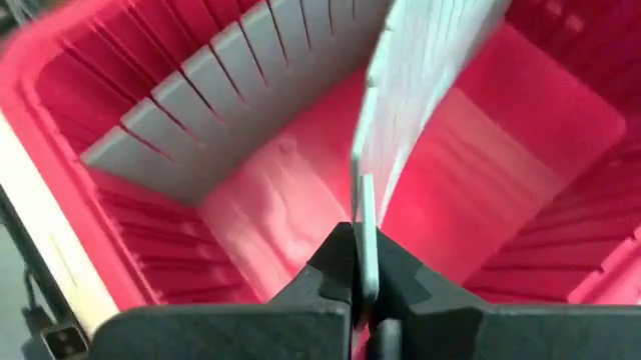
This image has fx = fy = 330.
### What's the camera's distance to the surface at column 151, row 63? (Unit: centimetres)
26.3 centimeters

### Has the surface at column 403, row 342 got more than 10 centimeters of space between it and the camera? Return a boolean.
False

### Depth to the surface at column 309, row 225, please. (Unit: centimetres)
34.5 centimeters

### Please compute the straight-line distance between the surface at column 151, row 63 and the surface at column 75, row 309. (Unit: centimetres)
32.1 centimeters

### depth check: the surface at column 75, row 309 beyond the surface at column 89, row 111? Return a boolean.
True

### What's the 3D distance the surface at column 309, row 225 to the surface at column 343, row 122? (Unit: centimetres)
12.5 centimeters

